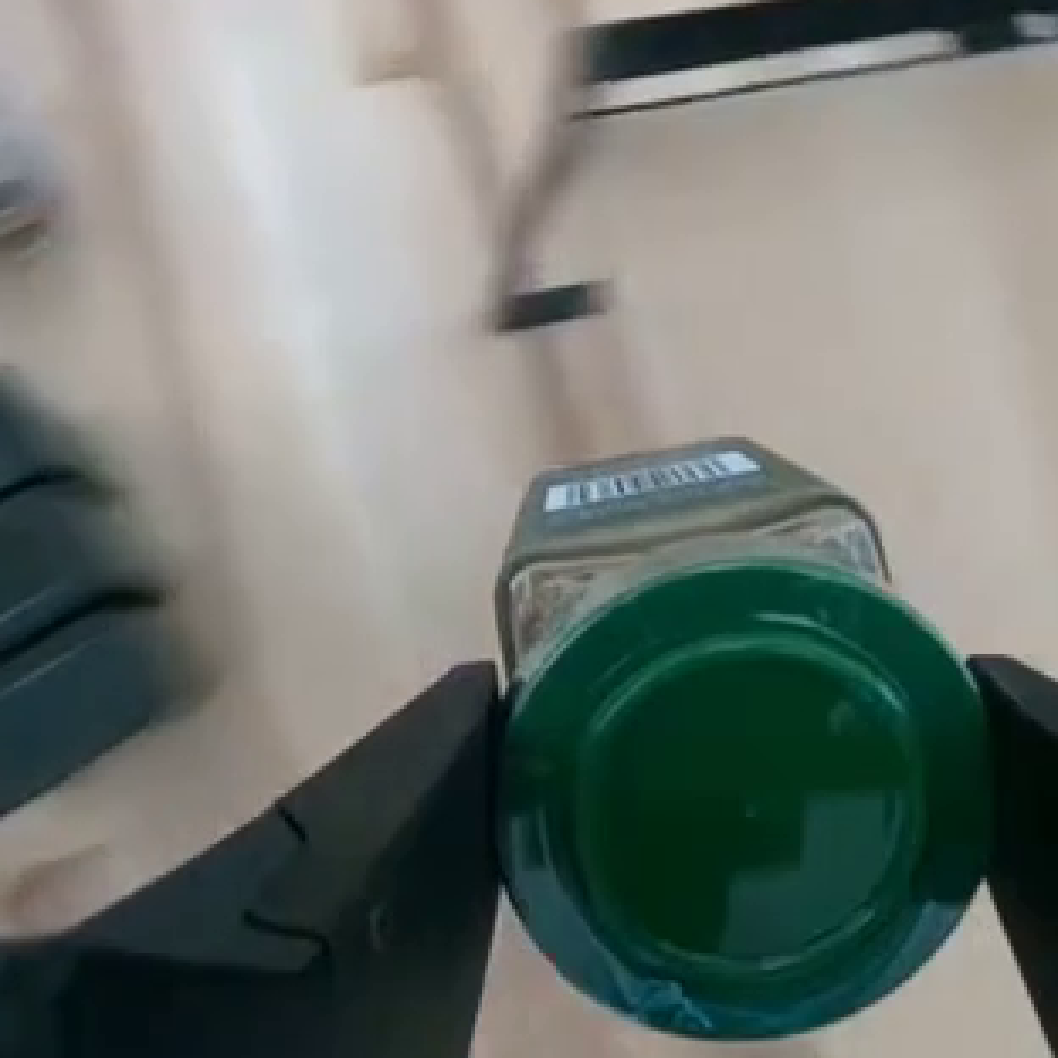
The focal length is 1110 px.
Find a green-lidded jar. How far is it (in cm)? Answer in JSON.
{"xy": [740, 785], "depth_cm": 8.9}
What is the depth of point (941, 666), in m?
0.092
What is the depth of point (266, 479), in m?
0.357
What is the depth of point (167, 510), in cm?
34.9
